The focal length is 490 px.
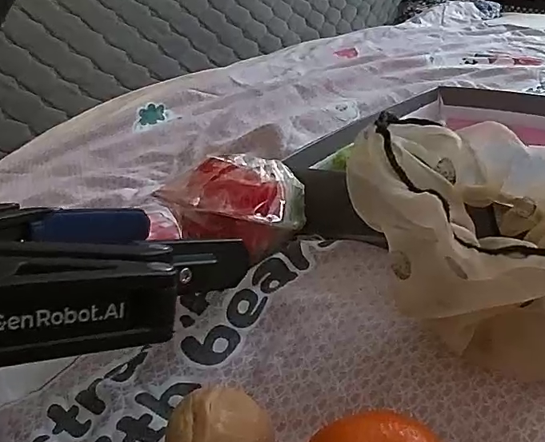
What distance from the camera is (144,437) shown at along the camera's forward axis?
152mm

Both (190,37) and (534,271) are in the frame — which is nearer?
(534,271)

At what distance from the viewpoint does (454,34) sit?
79.7 centimetres

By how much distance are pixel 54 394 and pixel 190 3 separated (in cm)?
83.7

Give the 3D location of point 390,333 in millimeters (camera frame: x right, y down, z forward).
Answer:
(41, 39, 165)

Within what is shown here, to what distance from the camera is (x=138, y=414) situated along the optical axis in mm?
163

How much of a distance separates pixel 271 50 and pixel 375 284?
91.4cm

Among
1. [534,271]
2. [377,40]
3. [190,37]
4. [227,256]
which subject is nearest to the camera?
[534,271]

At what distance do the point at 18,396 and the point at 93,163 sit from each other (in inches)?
11.48

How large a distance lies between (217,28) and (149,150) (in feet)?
1.818

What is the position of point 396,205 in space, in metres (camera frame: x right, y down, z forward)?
(0.035, -0.005, 0.137)

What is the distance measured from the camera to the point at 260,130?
15.99 inches

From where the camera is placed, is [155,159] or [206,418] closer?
[206,418]

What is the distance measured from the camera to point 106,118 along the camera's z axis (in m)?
0.595

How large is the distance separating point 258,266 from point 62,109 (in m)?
0.624

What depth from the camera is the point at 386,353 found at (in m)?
0.158

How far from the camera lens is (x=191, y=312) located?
8.13 inches

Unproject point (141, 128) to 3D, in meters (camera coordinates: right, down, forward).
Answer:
(-0.145, -0.104, 0.517)

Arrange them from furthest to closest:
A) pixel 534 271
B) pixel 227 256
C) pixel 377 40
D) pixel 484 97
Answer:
pixel 377 40 → pixel 484 97 → pixel 227 256 → pixel 534 271

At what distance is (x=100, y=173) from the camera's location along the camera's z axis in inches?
16.19

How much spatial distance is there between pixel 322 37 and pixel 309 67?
528 mm

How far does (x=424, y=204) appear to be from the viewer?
131 mm

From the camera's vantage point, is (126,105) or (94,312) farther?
(126,105)
